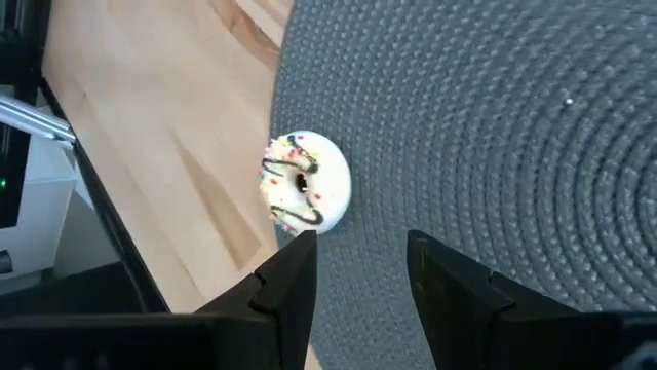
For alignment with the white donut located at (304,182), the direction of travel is left.
